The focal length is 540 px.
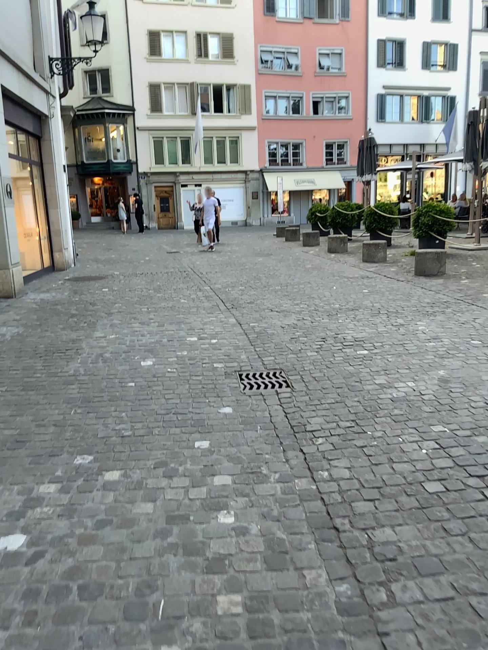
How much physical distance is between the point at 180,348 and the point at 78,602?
3252 mm

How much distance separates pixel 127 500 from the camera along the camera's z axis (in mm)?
2439

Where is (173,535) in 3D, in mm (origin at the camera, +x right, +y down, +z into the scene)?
(-280, 873, 2162)

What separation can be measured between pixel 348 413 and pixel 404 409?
1.17 ft

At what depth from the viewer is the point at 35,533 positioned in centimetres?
220

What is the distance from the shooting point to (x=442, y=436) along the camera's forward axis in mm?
2953

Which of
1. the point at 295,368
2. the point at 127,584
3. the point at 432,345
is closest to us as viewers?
the point at 127,584

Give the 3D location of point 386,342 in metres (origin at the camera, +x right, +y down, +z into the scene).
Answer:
(1.29, 0.22, 4.86)

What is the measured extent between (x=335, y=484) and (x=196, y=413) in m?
1.20

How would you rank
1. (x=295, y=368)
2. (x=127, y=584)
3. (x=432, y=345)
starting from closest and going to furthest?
(x=127, y=584) → (x=295, y=368) → (x=432, y=345)

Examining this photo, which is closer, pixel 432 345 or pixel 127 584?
pixel 127 584

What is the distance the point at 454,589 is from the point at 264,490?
0.93 metres

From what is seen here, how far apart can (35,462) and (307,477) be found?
1414 millimetres

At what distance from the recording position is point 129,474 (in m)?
2.68

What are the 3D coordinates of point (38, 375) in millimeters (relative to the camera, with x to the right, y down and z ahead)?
(-1609, 456, 4246)

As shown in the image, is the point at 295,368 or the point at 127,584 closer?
the point at 127,584

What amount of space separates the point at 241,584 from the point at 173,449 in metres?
1.16

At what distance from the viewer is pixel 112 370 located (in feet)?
14.3

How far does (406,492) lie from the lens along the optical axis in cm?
242

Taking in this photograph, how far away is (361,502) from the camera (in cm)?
236

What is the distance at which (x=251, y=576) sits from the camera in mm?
1909

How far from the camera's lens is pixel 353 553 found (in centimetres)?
203
